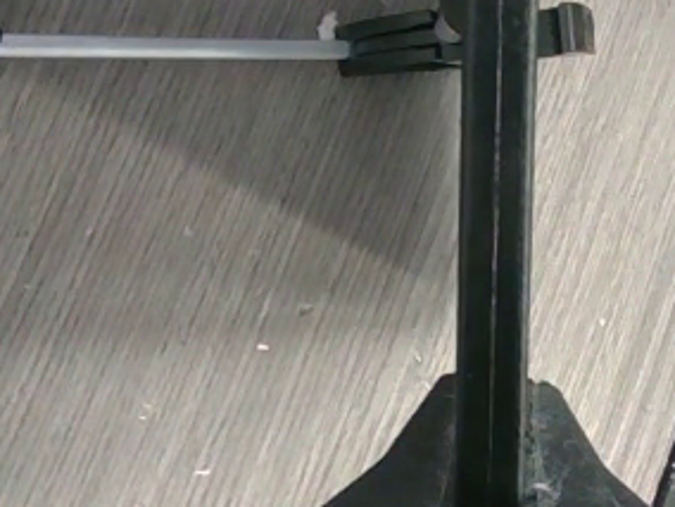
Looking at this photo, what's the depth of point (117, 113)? 24.6 cm
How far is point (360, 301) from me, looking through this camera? 28.5 cm
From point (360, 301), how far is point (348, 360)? 1.7 cm
